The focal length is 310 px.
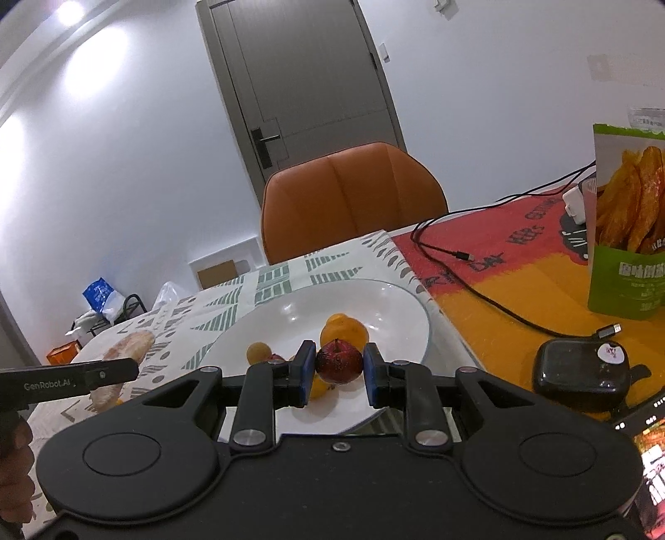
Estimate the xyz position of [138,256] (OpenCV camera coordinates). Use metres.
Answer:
(-1.282, -0.112, 1.650)

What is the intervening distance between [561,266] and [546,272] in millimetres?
24

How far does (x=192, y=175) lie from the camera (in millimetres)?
1548

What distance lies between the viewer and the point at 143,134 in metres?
1.40

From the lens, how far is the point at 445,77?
37.04 inches

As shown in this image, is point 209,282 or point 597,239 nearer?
point 597,239

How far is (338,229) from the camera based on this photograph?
2.602 feet

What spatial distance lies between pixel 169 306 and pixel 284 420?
0.44 metres

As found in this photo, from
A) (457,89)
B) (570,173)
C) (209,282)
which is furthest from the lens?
(209,282)

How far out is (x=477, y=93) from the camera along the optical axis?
810 millimetres

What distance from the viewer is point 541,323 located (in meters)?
0.23

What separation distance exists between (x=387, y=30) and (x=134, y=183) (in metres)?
1.64

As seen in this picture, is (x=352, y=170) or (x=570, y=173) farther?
(x=352, y=170)

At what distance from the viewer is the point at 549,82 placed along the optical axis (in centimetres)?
49.9

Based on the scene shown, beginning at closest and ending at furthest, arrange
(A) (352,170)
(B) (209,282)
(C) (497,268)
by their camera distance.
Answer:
1. (C) (497,268)
2. (A) (352,170)
3. (B) (209,282)

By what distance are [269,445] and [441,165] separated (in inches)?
57.13

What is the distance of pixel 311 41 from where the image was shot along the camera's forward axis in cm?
136.4

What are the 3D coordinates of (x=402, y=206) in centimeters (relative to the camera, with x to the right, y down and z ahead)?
(15.7, -17.7, 79.1)

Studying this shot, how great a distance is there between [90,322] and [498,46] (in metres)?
2.52

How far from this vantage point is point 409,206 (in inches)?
30.74

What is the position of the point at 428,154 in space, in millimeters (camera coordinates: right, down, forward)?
(425, -592, 1411)

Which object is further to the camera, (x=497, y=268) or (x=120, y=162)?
(x=120, y=162)

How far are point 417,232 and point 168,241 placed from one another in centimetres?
164.6
